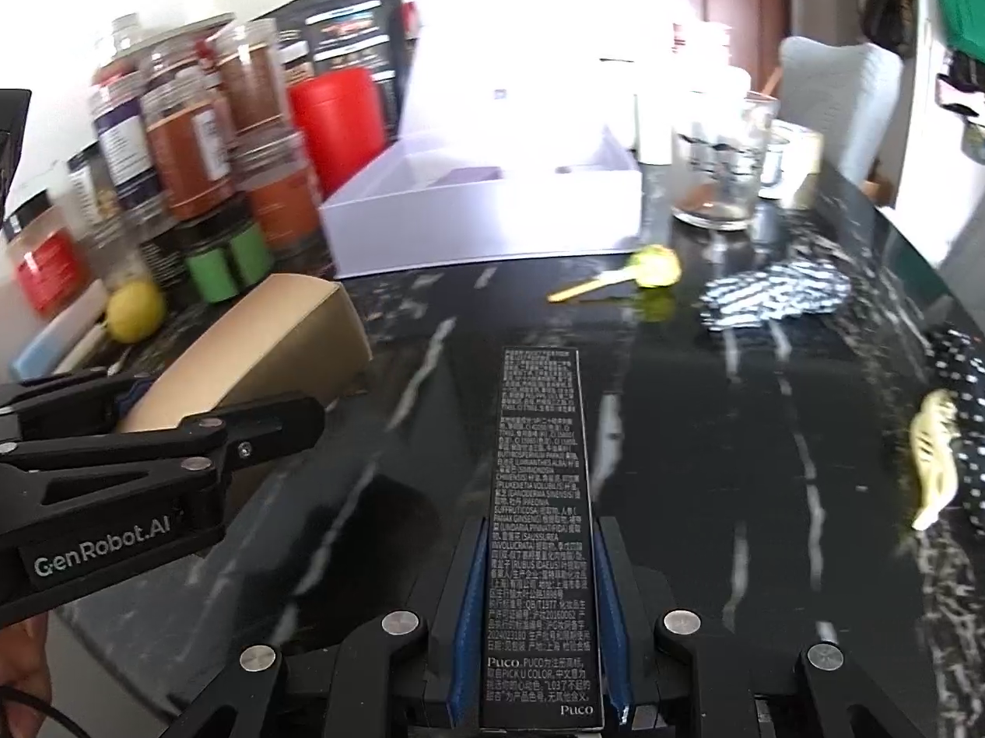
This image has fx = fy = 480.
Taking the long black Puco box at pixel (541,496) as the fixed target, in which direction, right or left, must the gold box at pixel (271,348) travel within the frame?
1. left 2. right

2. right

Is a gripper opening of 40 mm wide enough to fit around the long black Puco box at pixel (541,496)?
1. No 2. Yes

2. Yes

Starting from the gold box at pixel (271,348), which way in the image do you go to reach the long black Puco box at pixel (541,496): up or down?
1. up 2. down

2. down

